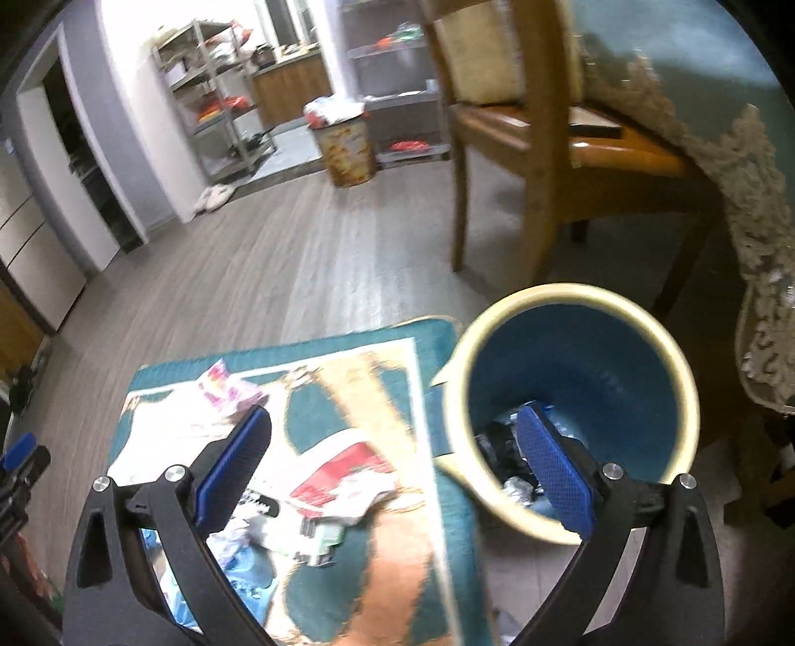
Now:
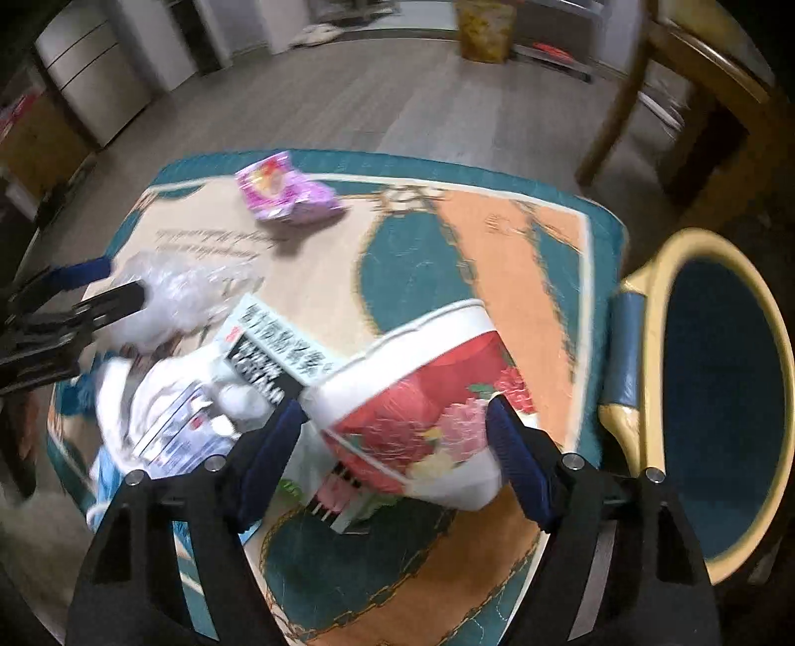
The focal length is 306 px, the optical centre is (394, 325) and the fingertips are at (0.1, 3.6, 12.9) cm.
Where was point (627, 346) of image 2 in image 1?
[442, 419]
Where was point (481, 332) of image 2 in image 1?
[353, 443]
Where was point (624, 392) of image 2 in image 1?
[446, 446]
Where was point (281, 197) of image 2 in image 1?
[228, 396]
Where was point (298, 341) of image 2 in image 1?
[263, 477]
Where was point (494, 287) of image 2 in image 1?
[359, 416]
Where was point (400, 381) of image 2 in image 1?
[314, 473]
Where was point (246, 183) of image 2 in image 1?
[204, 388]
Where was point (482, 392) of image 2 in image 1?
[359, 469]
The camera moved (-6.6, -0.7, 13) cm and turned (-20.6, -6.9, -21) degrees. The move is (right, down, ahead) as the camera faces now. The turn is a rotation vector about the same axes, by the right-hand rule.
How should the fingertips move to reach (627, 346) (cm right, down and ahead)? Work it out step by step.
Same point in image 1: (442, 419)
Lens distortion: too large to triangulate
Estimated depth ~ 12.4 cm
Right of the camera ~ 12.0 cm
Down from the camera ~ 1.1 cm
Offset = (right, down, depth) - fingertips = (12.0, 1.1, 12.4) - (0.1, 3.6, 12.9) = (11.9, -2.5, -0.5) cm
Would the fingertips close on that exact spot? no
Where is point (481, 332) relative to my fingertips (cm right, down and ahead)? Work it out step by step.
Same point in image 1: (353, 443)
Lens distortion: too large to triangulate
Estimated depth ~ 12.4 cm
Right of the camera = (x - centre x) * depth / focal length = (481 - 394) * 12.4 / 306 = 3.5 cm
Down from the camera = (y - centre y) * depth / focal length = (332 - 325) * 12.4 / 306 = 0.3 cm
Offset = (right, down, depth) - fingertips = (3.5, 0.3, 12.4) - (0.1, 3.6, 12.9) = (3.4, -3.3, -0.5) cm
Would the fingertips close on that exact spot? no
